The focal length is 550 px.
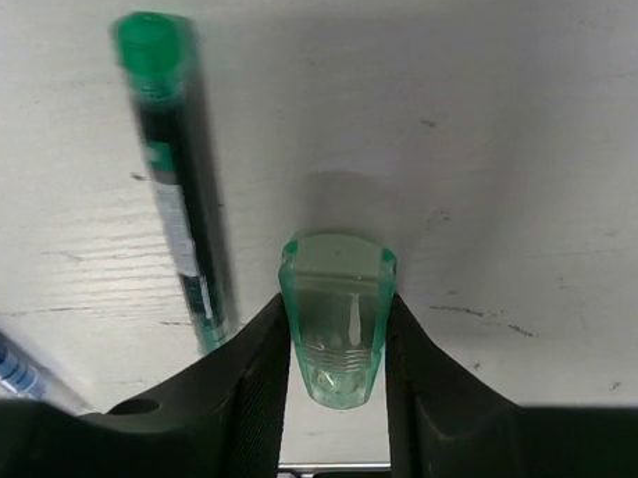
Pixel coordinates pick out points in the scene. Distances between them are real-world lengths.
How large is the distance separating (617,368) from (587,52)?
0.406ft

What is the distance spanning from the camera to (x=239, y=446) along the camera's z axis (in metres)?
0.078

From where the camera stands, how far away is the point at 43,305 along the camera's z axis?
0.538 ft

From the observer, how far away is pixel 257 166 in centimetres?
11.0

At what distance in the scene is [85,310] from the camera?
0.164 metres

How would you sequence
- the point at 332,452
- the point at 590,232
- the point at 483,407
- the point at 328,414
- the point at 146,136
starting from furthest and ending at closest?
the point at 332,452 → the point at 328,414 → the point at 590,232 → the point at 146,136 → the point at 483,407

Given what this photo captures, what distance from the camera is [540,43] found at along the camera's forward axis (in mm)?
83

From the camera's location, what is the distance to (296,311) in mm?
128

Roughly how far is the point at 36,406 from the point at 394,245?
97 millimetres

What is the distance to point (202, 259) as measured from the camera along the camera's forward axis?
0.405ft

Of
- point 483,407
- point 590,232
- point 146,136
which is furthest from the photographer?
point 590,232

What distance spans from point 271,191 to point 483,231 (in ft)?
0.156

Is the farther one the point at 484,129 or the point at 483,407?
the point at 484,129

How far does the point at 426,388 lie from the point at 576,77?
0.057 metres

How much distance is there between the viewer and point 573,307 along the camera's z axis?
14.2 centimetres

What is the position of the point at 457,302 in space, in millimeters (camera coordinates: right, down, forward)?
(37, 17, 144)

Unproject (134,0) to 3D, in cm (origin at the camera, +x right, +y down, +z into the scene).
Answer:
(-2.8, -3.6, 8.5)

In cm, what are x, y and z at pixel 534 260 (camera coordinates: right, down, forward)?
(5.2, 0.5, 12.7)

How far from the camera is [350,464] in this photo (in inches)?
10.86

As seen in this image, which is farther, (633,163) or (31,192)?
(31,192)

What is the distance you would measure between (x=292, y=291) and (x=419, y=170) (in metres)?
0.039

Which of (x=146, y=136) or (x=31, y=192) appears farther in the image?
(x=31, y=192)

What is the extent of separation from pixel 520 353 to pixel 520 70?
0.345ft
